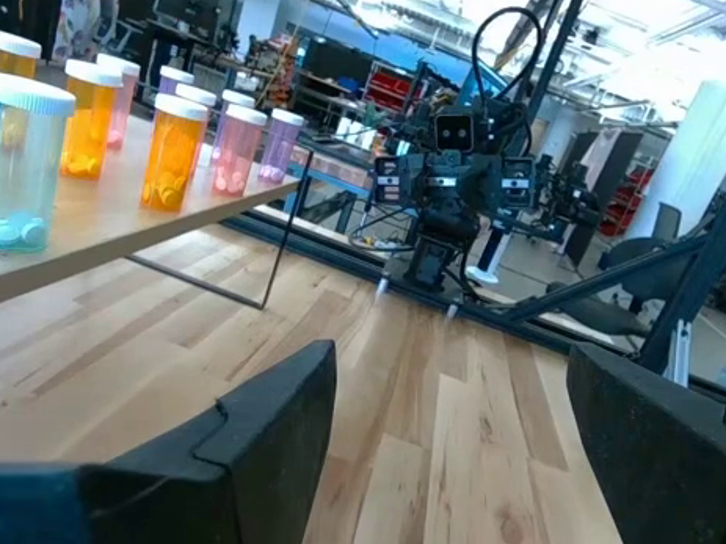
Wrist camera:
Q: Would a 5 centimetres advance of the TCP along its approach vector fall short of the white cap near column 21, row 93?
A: yes
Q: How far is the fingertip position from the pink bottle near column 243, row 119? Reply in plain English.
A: The Euclidean distance from the gripper fingertips to the pink bottle near column 243, row 119 is 31.2 centimetres.
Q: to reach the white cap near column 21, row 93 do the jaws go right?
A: no
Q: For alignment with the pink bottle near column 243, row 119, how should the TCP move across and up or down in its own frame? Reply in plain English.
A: The alignment correction needed for the pink bottle near column 243, row 119 in the gripper's frame is 13.3 centimetres to the left and 3.9 centimetres up.
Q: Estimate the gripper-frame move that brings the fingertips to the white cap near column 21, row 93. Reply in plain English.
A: Measured from the fingertips in the gripper's frame, the white cap near column 21, row 93 lies 15.1 centimetres to the left, 5.6 centimetres up and 9.3 centimetres forward.
